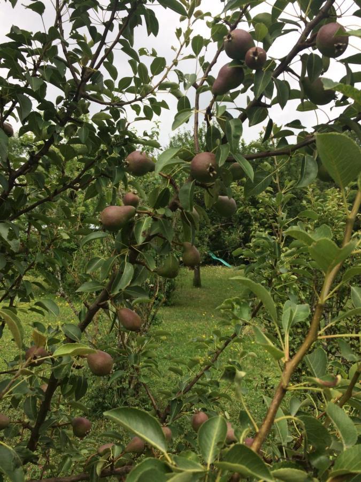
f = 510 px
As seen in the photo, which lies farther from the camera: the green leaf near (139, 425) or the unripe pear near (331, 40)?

The unripe pear.

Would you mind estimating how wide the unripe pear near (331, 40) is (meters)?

Approx. 0.045 m.

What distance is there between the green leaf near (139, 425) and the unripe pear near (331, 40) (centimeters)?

Approx. 55.9 cm.

